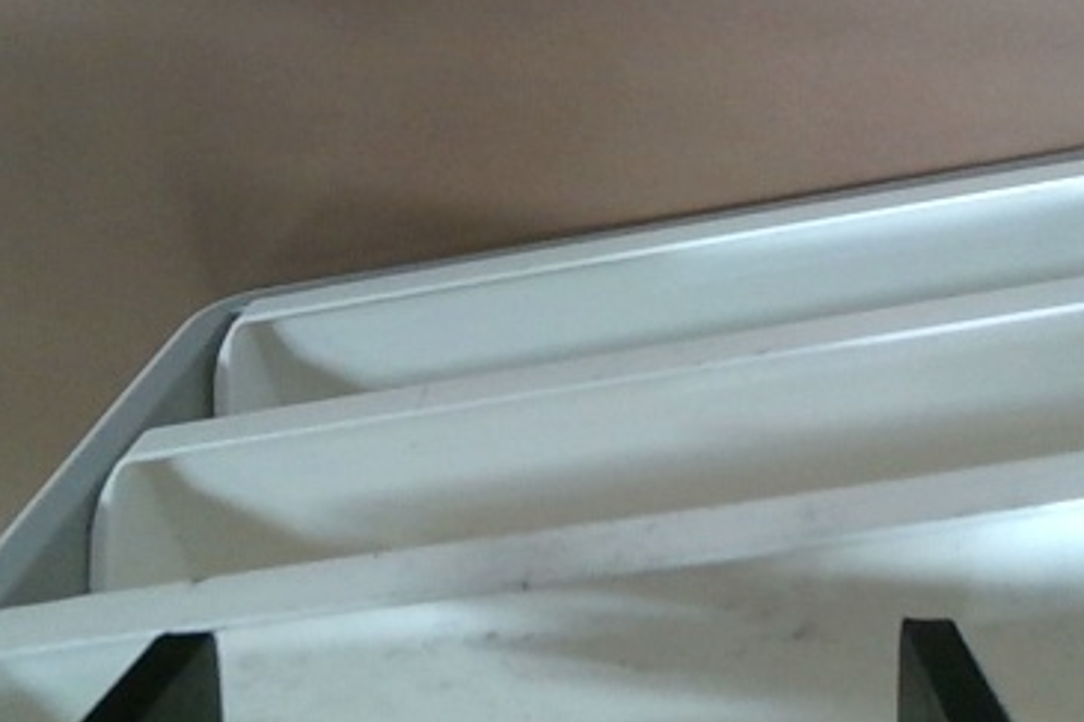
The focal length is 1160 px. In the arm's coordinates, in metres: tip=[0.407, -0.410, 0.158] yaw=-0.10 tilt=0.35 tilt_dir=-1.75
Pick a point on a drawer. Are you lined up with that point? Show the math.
Drawer: at (717, 681)
Going straight down, the gripper lands at: (569, 623)
Offset right in the picture ≈ 0.022 m
Offset up in the picture ≈ -0.011 m
Picture right, in the arm's axes = (cos(yaw), sin(yaw)) = (cos(-0.10), sin(-0.10)) = (0.995, -0.100)
Picture up, in the arm's axes = (-sin(yaw), cos(yaw)) = (0.100, 0.995)
Move = offset right · picture right + offset up · picture up = 0.022 · (0.995, -0.100) + (-0.011) · (0.100, 0.995) = (0.021, -0.013) m
New position = tip + move = (0.407, -0.410) + (0.021, -0.013) = (0.428, -0.423) m
Distance to move = √(0.021² + (-0.013)²) = 0.025 m
Lined up (within 0.02 m)? 0.025 ≥ 0.02, so no
